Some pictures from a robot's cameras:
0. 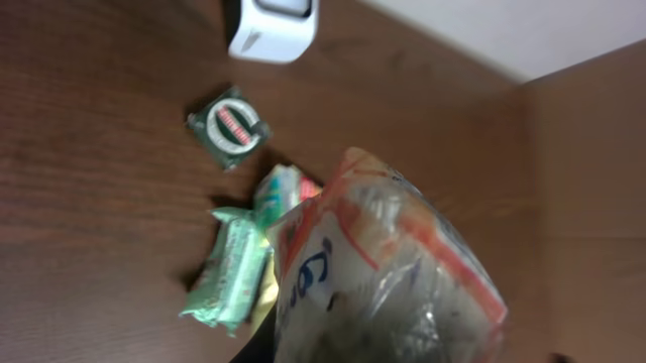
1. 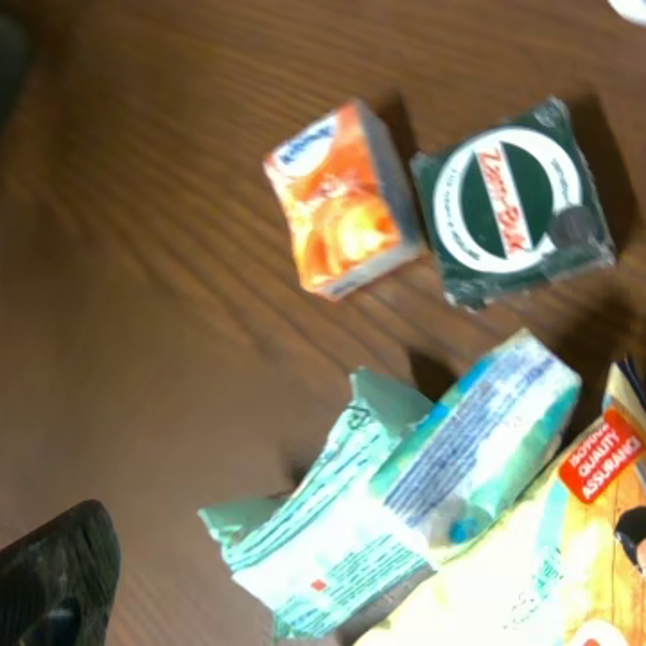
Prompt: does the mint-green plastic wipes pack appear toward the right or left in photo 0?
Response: left

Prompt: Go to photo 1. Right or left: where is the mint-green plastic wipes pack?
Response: right

